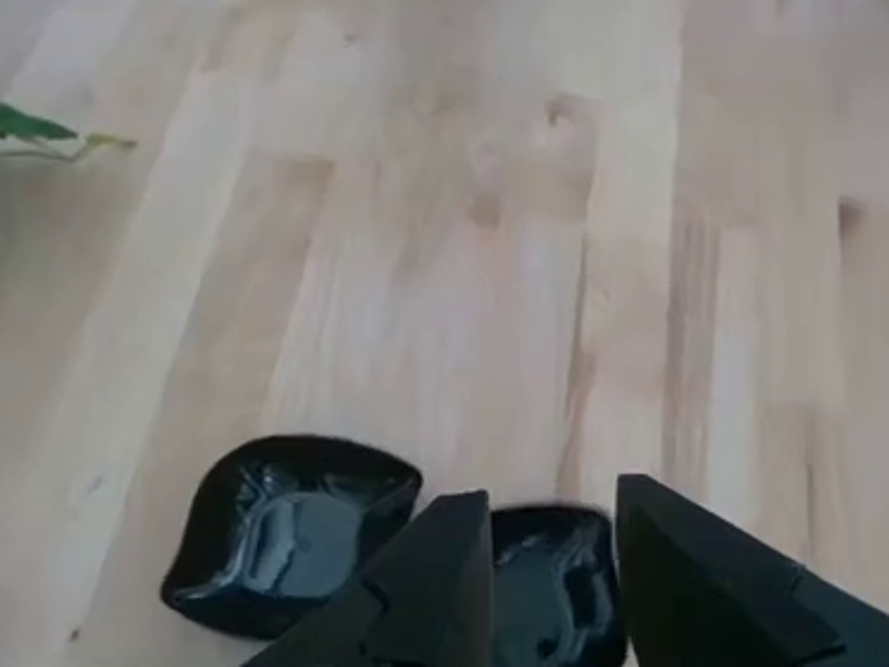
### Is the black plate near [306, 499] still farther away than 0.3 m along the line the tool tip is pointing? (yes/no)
No.

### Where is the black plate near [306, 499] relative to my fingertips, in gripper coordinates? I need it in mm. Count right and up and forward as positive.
-80, -104, 183

